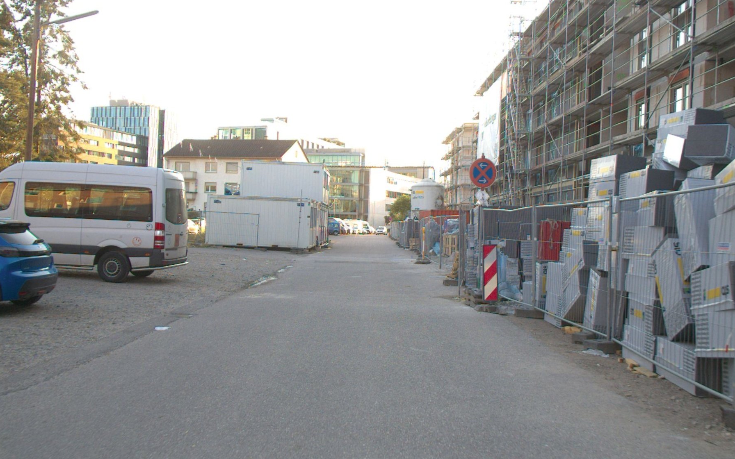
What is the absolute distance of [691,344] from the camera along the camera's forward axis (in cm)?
680

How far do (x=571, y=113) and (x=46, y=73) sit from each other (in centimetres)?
3729

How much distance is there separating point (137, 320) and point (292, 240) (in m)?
28.1

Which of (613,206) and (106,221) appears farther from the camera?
(106,221)

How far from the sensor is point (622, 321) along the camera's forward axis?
369 inches

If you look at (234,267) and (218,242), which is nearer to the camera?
(234,267)

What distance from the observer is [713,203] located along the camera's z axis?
22.1 feet

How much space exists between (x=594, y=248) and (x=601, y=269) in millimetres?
748

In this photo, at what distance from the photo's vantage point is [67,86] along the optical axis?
157 feet

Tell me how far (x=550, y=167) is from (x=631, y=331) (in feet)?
92.2

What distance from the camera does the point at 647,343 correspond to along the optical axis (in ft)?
25.2

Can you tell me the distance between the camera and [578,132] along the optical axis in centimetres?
3202

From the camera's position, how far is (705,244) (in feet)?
21.6

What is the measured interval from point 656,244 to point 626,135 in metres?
17.1

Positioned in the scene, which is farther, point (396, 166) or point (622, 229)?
point (396, 166)

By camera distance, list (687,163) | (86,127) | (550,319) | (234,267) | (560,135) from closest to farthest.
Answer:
1. (687,163)
2. (550,319)
3. (234,267)
4. (560,135)
5. (86,127)

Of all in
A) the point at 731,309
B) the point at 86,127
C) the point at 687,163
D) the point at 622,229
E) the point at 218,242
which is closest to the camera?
the point at 731,309

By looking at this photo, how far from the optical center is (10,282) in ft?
32.2

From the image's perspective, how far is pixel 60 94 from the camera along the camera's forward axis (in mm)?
51504

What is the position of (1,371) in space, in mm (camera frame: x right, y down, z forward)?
(-3778, 1392, 6904)

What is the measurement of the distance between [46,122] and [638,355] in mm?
47976

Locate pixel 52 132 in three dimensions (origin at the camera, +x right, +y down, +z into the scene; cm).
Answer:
(-2399, -700, 5077)

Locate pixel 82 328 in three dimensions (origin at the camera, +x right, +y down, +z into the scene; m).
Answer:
(-4.11, 1.36, 9.63)
